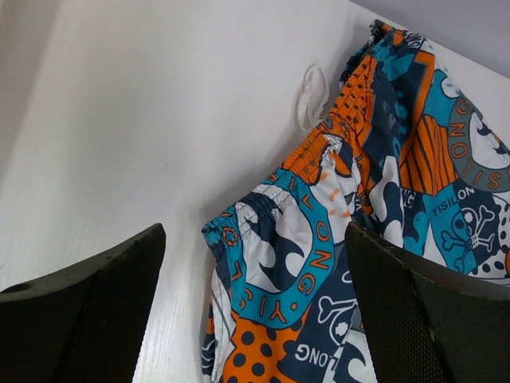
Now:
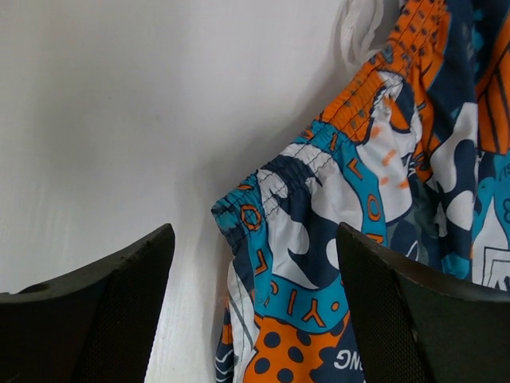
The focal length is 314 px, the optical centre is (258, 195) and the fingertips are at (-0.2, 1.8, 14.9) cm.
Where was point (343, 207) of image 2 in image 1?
[298, 229]
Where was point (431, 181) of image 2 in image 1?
[373, 214]
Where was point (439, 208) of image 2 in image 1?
[380, 234]
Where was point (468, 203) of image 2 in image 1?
[397, 229]
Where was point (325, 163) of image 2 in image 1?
[285, 198]
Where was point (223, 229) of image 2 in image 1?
[209, 243]
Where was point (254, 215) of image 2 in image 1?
[232, 234]
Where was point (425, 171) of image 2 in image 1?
[368, 206]
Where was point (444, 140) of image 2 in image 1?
[377, 183]
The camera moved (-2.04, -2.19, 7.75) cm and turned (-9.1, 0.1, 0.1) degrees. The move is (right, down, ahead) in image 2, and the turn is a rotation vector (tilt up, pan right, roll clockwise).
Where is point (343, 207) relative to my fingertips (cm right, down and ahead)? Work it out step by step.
Match in image 1: (298, 229)
Lens distortion: small
Without the rotation = (298, 229) rotated by (9.1, -0.1, -0.1) degrees = (297, 179)
Shift in x = 297 − 343 = -46 px
Pixels from centre = 297 − 258 = 39 px
Depth = (focal length × move right − pixels from centre × move ahead) ÷ shift = (314 × (-2.04) − 39 × 7.75) ÷ (-46) = (-640.56 − 302.25) ÷ (-46) = -942.81 ÷ (-46) = 20.5 cm
Right of the camera = (x − centre x) × depth ÷ focal length = (343 − 258) × 20.5 ÷ 314 = 5.5 cm
Down from the camera = (y − centre y) × depth ÷ focal length = (207 − 195) × 20.5 ÷ 314 = 0.8 cm
Offset = (right, down, depth) − fingertips = (5.5, 0.8, 20.5) − (-0.2, 1.8, 14.9) = (5.7, -1.0, 5.6) cm
Between the fingers? no
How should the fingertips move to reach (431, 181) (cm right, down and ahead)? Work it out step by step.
Match in image 1: (373, 214)
Lens distortion: small
Without the rotation = (373, 214) rotated by (9.1, -0.1, -0.1) degrees = (373, 164)
Shift in x = 373 − 431 = -58 px
Pixels from centre = 373 − 258 = 115 px
Depth = (focal length × move right − pixels from centre × move ahead) ÷ shift = (314 × (-2.04) − 115 × 7.75) ÷ (-58) = (-640.56 − 891.25) ÷ (-58) = -1531.81 ÷ (-58) = 26.4 cm
Right of the camera ≈ 14.7 cm
Down from the camera ≈ -1.2 cm
Offset = (right, down, depth) − fingertips = (14.7, -1.2, 26.4) − (-0.2, 1.8, 14.9) = (14.9, -3.0, 11.5) cm
Between the fingers? no
